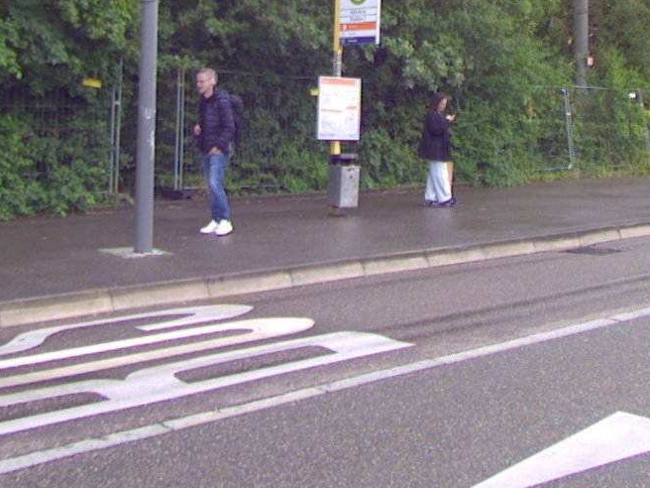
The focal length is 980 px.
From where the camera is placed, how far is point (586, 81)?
2446 centimetres

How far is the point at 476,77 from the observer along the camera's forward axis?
19.1 m

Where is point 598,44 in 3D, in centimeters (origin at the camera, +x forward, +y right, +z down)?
(2537, 708, -498)

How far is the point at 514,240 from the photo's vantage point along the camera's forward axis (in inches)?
472

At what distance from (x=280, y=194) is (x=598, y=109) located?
10800 millimetres

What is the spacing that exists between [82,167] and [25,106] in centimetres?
115

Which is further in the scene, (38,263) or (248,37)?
(248,37)

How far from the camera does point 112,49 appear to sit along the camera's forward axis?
1408cm

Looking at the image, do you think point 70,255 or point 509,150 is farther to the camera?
point 509,150

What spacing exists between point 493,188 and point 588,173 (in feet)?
13.3

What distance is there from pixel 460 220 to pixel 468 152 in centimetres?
669

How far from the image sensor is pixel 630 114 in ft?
81.0

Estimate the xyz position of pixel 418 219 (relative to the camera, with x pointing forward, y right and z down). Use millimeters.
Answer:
(13224, 1245, -328)

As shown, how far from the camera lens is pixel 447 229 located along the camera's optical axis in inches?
484

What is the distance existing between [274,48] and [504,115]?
5878 millimetres

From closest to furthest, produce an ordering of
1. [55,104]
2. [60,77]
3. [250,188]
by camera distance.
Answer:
1. [60,77]
2. [55,104]
3. [250,188]

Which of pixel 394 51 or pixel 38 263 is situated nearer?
pixel 38 263

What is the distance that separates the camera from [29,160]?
42.4ft

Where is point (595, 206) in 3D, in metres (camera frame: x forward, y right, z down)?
(15.22, 4.11, -0.56)

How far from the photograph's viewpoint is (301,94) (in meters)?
16.9

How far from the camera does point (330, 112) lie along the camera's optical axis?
1350cm

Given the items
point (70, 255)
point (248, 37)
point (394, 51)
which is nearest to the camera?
point (70, 255)

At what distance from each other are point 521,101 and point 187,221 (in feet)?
35.7
